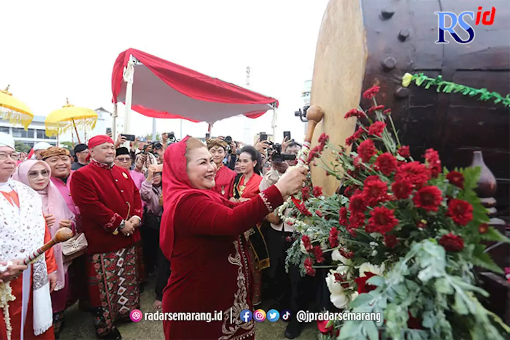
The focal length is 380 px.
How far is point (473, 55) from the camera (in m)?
1.432
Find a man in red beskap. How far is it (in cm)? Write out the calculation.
Pixel: (109, 234)
Edge pixels: (101, 135), (116, 339)
Apparent size = sqrt((116 - 101)^2 + (339 - 135)^2) = 205 px
True size: about 171.4 cm
Depth = focal length * true size / apparent size = 380 * 171.4 / 205 = 317.7 cm
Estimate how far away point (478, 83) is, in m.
1.429
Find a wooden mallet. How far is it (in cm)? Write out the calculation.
Pixel: (312, 124)
Edge pixels: (301, 165), (317, 106)
Apparent size = sqrt((317 - 301)^2 + (165 - 106)^2) = 61 px
True size: about 29.3 cm
Depth = focal length * true size / apparent size = 380 * 29.3 / 61 = 182.5 cm
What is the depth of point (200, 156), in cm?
205.3
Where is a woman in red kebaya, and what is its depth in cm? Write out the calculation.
Pixel: (210, 244)
Edge pixels: (198, 140), (210, 337)
Apparent size = sqrt((210 - 198)^2 + (337 - 140)^2) = 197 px
True size: about 106.9 cm
Depth = focal length * true size / apparent size = 380 * 106.9 / 197 = 206.2 cm
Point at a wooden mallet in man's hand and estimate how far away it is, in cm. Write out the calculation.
Pixel: (53, 241)
Edge pixels: (23, 263), (71, 229)
Apparent size = sqrt((71 - 23)^2 + (263 - 229)^2) = 59 px
True size: about 31.2 cm
Depth = focal length * true size / apparent size = 380 * 31.2 / 59 = 200.9 cm
